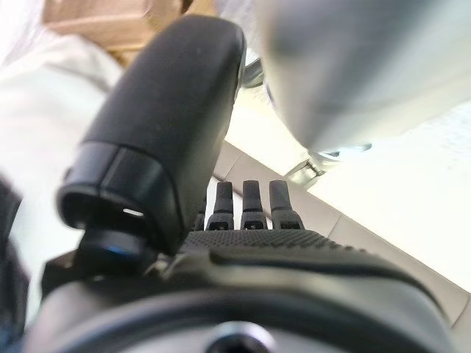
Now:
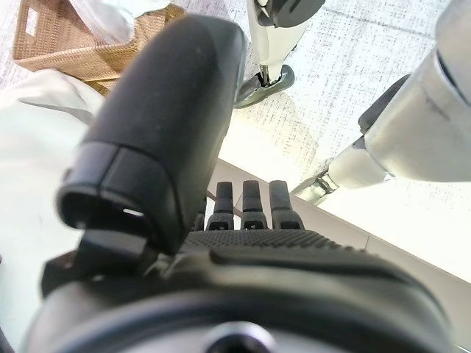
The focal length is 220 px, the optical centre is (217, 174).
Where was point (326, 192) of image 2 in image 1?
[316, 174]
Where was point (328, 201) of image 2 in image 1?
[321, 184]
